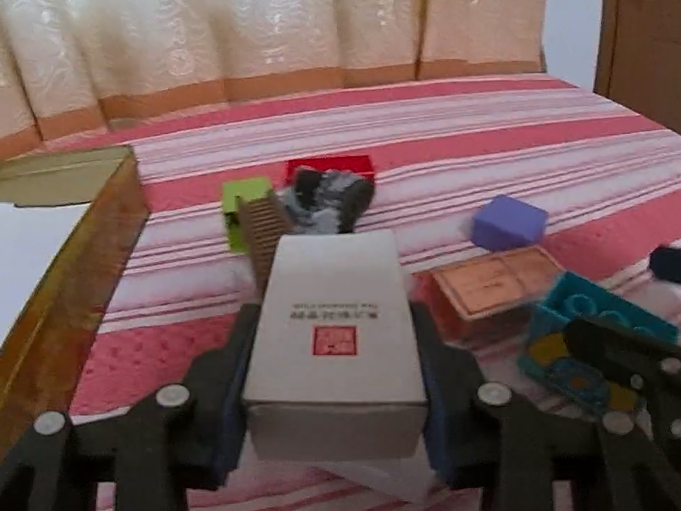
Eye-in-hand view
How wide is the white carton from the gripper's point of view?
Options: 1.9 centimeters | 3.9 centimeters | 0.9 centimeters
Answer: 3.9 centimeters
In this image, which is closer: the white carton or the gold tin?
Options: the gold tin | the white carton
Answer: the white carton
